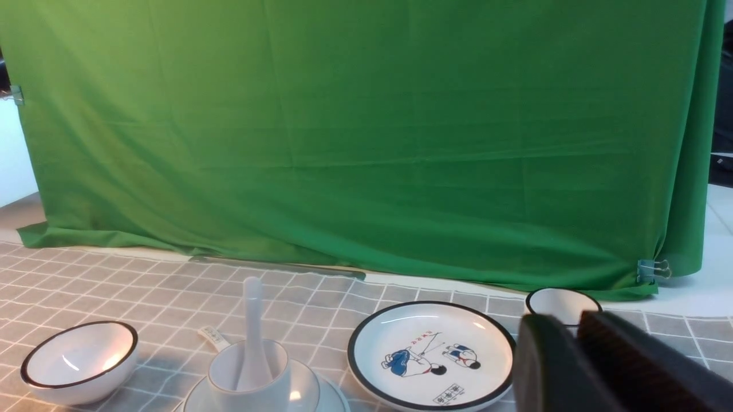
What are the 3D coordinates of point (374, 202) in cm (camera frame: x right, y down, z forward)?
(-0.4, -1.9, 75.7)

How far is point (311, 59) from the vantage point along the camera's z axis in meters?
0.700

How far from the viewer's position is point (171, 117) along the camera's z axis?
794 mm

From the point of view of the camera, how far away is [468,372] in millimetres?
573

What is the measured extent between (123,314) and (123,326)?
128mm

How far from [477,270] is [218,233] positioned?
41.6 centimetres

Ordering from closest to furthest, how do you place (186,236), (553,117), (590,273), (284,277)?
(553,117) → (590,273) → (284,277) → (186,236)

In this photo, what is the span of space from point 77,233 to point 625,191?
2.819 feet

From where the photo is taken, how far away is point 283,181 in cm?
78.1

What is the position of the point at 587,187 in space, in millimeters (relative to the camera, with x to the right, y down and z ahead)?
(271, -36, 668)

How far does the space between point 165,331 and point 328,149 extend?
325 millimetres

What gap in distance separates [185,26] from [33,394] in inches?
19.85

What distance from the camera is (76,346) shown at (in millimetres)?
585

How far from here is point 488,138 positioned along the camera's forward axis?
0.678 meters

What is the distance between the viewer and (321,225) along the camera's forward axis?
791 millimetres

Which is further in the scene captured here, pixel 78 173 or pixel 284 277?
pixel 78 173

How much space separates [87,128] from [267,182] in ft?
1.057

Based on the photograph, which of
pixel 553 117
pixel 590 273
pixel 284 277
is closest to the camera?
pixel 553 117

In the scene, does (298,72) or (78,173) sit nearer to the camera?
(298,72)

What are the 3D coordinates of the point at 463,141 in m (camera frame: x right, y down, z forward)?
(0.115, -0.098, 0.689)

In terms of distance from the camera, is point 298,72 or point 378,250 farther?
point 378,250

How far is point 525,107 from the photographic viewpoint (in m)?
0.652

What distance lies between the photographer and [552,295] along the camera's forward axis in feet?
1.923
